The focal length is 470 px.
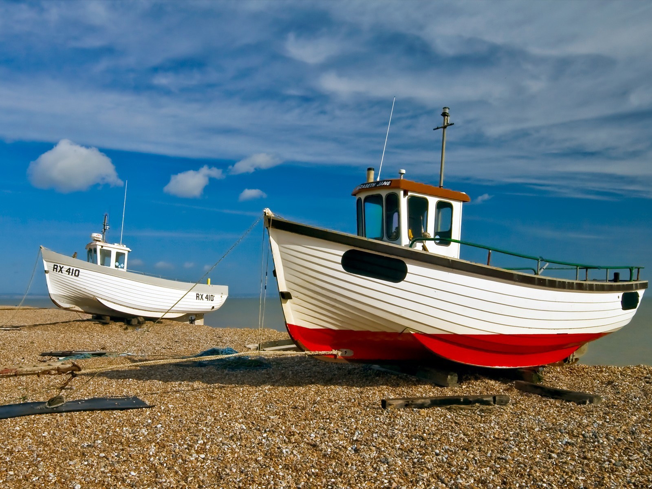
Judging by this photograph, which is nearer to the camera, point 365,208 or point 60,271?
point 365,208

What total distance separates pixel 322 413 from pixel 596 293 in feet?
19.3

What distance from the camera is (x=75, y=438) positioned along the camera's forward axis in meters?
4.81

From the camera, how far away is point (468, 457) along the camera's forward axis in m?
4.45

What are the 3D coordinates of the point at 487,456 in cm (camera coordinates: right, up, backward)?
(154, -202, -447)

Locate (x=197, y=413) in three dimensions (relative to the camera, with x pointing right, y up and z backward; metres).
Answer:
(-1.60, -2.10, -5.84)

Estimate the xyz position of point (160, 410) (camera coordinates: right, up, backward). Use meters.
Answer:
(-2.07, -2.08, -5.85)

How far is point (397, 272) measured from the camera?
22.0ft

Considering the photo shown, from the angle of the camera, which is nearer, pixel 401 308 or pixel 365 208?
pixel 401 308

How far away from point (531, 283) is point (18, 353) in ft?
36.7

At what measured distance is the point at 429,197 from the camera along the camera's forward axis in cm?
803

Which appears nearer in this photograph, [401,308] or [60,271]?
[401,308]

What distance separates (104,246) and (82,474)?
15.5m

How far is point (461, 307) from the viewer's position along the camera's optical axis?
273 inches

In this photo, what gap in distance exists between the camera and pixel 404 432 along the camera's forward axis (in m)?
5.11

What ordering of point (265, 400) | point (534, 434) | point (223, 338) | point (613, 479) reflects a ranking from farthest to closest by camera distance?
point (223, 338)
point (265, 400)
point (534, 434)
point (613, 479)

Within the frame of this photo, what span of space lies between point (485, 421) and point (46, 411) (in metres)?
5.26

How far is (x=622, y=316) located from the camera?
10.1 metres

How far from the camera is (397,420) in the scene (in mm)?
5543

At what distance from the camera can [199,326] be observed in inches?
765

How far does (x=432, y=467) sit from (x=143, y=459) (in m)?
2.64

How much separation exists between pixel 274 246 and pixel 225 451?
3186 mm

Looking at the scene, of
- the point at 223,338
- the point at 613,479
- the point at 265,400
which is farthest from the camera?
the point at 223,338
